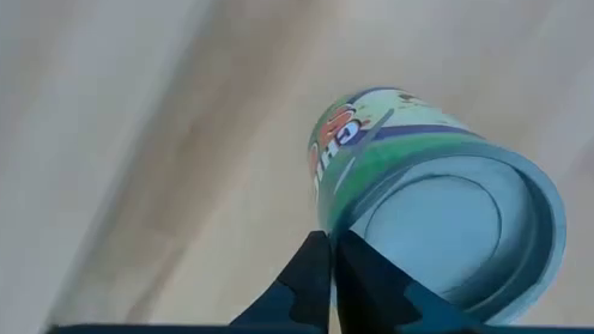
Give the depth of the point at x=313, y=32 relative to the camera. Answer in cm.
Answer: 31.8 centimeters
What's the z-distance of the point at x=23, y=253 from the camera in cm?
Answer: 20.7 centimeters
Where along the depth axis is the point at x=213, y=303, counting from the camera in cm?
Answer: 36.6 centimeters
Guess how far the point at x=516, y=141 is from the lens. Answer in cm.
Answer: 32.4 centimeters
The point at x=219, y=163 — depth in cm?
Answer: 34.2 centimeters
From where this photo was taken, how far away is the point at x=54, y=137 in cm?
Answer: 19.4 centimeters
